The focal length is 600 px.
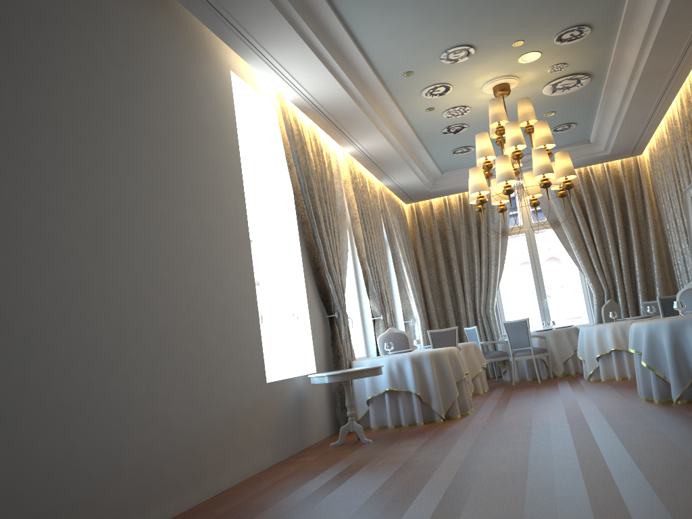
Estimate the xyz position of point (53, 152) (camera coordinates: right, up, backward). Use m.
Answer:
(-1.79, 0.66, -3.68)

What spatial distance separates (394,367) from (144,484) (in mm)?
3756

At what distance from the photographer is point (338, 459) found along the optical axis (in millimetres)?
5503

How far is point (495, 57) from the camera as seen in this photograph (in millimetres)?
7537

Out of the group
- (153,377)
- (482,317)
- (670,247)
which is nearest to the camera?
(153,377)

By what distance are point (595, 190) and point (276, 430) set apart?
930cm

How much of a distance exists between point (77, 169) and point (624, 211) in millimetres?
11354

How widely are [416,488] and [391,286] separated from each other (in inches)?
333

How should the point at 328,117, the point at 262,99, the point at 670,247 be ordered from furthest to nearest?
the point at 670,247 > the point at 328,117 > the point at 262,99

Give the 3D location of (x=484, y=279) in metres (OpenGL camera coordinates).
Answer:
(2.97, -0.43, -12.81)

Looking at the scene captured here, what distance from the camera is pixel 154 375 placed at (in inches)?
166

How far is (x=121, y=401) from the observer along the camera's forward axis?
152 inches

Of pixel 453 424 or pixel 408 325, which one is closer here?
pixel 453 424

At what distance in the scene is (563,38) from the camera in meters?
7.26

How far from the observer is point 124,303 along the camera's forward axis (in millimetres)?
4058

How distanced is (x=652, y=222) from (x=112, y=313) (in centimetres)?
1115

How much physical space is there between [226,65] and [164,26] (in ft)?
3.69

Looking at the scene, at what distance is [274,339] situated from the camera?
737 centimetres

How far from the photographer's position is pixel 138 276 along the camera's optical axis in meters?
4.26

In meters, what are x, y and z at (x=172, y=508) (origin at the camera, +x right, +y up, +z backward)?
(-1.20, -1.72, -4.15)

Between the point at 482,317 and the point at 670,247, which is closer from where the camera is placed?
the point at 670,247

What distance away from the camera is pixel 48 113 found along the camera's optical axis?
3.70 meters
